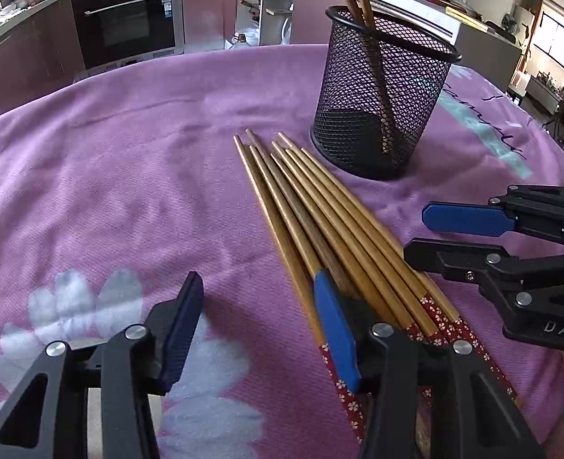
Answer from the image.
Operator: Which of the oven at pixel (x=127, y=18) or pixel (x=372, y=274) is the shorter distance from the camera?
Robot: It's pixel (x=372, y=274).
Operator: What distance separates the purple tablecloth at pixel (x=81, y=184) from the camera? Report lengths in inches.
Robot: About 5.8in from the camera.
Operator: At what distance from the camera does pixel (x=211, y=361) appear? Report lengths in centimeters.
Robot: The camera is 10.6cm from pixel (x=211, y=361).
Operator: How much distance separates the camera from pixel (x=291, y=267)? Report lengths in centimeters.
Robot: It's 13.2cm away.
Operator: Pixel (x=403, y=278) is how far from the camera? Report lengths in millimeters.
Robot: 133mm or so.
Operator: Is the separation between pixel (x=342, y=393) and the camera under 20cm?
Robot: Yep.
